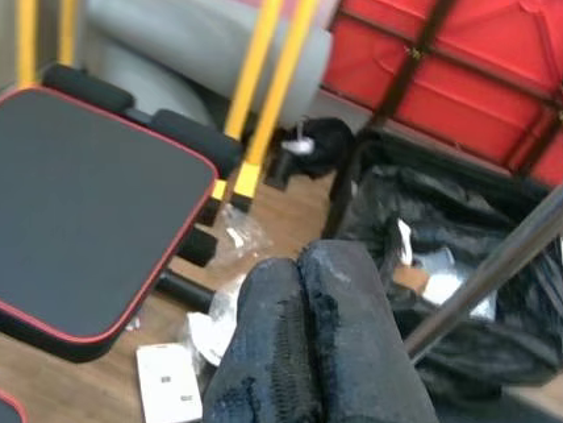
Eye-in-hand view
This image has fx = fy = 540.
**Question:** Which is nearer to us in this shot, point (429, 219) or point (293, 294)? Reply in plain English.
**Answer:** Of point (429, 219) and point (293, 294), the lower depth value goes to point (293, 294).

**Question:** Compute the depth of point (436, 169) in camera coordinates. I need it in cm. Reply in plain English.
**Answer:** The estimated depth of point (436, 169) from the camera is 106 centimeters.

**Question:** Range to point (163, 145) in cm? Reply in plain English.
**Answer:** Seen from the camera, point (163, 145) lies at a depth of 60 centimeters.

